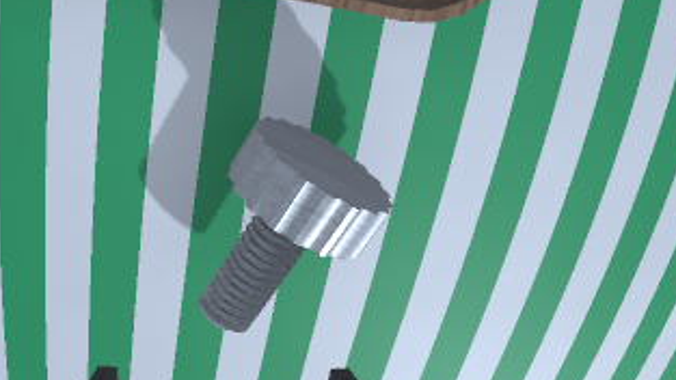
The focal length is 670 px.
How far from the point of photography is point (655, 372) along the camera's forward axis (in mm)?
310

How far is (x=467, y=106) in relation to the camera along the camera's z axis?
224mm

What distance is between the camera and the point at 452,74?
0.715 feet

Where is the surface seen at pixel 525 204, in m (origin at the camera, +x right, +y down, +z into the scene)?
(0.071, 0.006, 0.247)

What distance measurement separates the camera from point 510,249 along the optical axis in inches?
10.05

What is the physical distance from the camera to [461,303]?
10.36 inches

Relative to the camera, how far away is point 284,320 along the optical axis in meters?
0.252

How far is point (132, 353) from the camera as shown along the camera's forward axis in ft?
0.817

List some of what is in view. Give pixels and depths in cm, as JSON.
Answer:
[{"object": "bolt", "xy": [294, 204], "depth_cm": 17.8}]

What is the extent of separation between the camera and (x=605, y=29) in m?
0.220
